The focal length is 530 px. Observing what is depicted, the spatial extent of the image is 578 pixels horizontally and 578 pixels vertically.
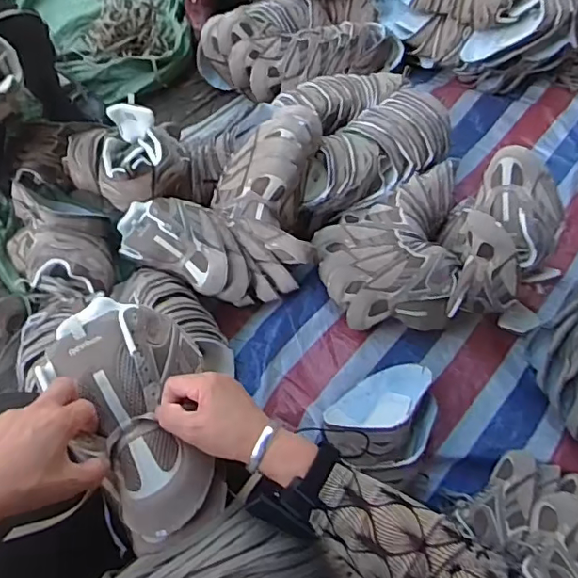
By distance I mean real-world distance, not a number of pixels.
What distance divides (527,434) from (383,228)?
45.3 cm

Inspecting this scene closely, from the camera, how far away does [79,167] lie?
1.142m

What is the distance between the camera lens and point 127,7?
1507mm

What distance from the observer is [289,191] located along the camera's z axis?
1.033 meters

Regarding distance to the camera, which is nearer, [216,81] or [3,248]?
[3,248]

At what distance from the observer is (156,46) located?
4.823 ft

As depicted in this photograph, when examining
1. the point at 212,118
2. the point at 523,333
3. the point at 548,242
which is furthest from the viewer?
the point at 212,118

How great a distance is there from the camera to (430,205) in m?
1.083

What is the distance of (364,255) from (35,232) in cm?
60.6

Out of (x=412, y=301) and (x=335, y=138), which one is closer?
(x=412, y=301)

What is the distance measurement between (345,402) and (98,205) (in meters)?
0.730

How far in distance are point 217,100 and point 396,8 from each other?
2.144ft

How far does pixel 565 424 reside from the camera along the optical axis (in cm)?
93.0

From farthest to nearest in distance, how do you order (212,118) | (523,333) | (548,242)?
(212,118) → (523,333) → (548,242)

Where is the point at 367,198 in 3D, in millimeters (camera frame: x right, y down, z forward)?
(171, -197, 1160)

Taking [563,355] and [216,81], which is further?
[216,81]

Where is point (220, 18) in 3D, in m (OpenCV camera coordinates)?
(-0.170, -0.672, 1.328)

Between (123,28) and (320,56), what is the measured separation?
0.575m

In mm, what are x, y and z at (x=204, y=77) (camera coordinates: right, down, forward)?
(-225, -564, 1425)

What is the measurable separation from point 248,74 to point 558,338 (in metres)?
0.907

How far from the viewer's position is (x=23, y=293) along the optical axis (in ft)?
3.318

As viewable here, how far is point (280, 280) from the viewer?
1044 millimetres

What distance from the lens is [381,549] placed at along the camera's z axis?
416 mm
